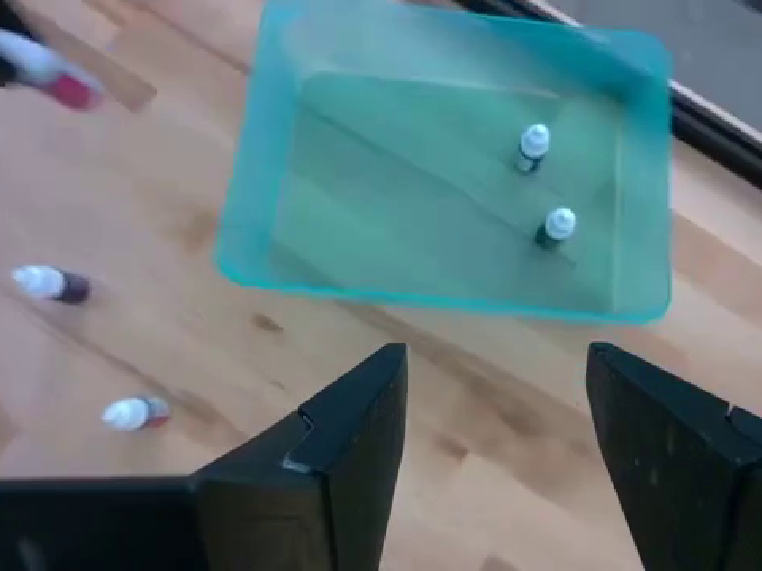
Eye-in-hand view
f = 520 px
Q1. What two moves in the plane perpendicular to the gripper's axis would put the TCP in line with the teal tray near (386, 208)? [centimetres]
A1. 6.2 cm left; 2.3 cm down

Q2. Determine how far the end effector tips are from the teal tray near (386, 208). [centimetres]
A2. 26.8 cm

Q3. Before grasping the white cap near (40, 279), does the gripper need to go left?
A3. yes

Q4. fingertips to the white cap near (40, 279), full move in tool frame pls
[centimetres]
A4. 25.2 cm left; 4.7 cm down; 17.9 cm forward

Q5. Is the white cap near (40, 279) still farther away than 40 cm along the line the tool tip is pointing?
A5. no

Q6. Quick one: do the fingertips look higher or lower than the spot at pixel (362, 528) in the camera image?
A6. higher

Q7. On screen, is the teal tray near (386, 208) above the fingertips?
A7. yes

